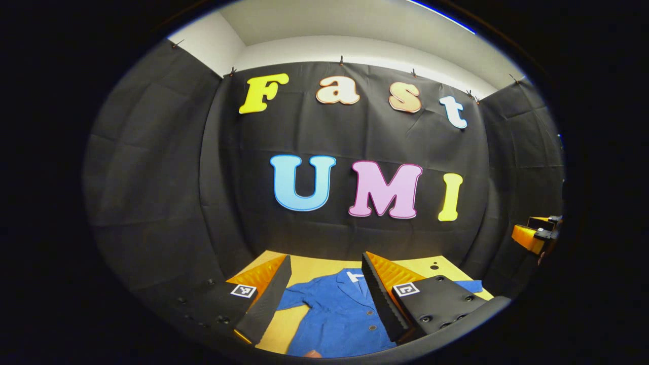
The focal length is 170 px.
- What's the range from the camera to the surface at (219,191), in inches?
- 33.2 inches
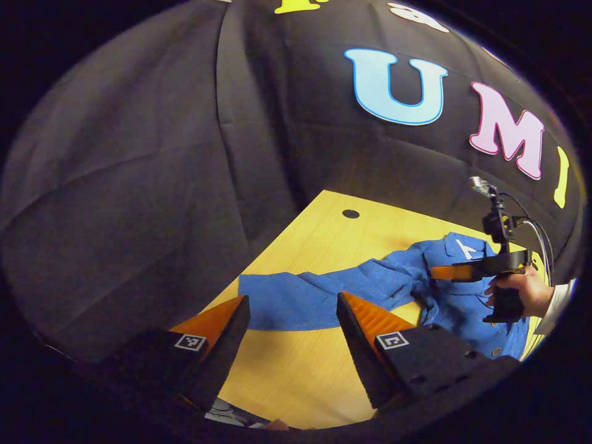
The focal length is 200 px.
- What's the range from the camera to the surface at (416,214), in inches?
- 24.7 inches
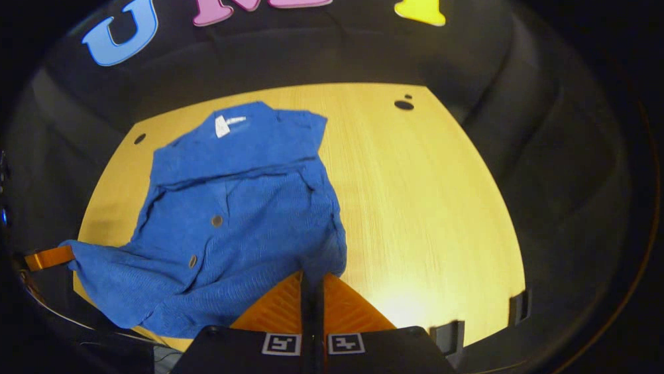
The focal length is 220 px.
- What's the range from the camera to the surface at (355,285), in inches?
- 10.5 inches
